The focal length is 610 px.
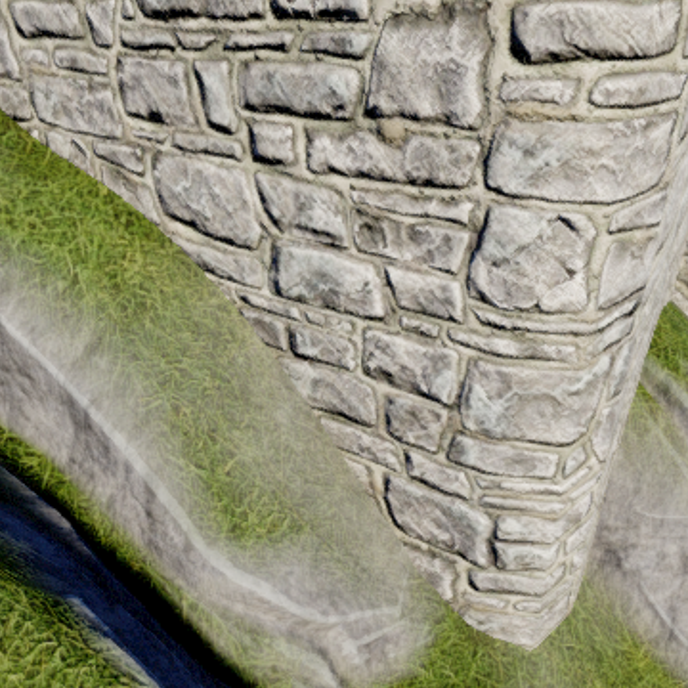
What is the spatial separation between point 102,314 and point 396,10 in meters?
2.70

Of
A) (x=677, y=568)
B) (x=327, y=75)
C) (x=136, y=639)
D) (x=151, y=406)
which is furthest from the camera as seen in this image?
(x=677, y=568)

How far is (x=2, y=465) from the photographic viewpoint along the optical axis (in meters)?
4.35

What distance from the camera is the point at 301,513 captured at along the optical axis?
4336 millimetres

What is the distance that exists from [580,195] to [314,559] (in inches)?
116

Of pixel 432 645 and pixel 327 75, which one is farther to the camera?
pixel 432 645

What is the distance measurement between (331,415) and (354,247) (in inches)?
55.7

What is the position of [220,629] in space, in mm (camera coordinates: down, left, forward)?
(1824, 775, 4143)

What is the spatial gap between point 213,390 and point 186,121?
1.74 m

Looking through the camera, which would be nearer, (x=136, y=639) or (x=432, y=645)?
(x=136, y=639)

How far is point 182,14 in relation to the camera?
332 centimetres

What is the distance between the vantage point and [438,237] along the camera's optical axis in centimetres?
313

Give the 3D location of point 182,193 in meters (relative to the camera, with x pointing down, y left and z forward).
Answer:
(-1.01, 1.06, 4.09)

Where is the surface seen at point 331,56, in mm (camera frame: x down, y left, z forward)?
(-1423, 54, 2937)

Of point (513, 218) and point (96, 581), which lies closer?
point (513, 218)

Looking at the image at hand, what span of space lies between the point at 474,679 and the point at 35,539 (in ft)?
10.4

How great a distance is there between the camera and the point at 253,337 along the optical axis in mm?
4401

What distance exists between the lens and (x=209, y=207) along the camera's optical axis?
401 cm

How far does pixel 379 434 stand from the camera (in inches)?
166

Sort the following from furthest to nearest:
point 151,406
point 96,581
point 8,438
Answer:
1. point 8,438
2. point 151,406
3. point 96,581

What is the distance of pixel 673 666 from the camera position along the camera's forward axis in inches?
203

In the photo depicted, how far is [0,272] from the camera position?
13.9 feet

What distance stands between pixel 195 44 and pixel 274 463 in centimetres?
268
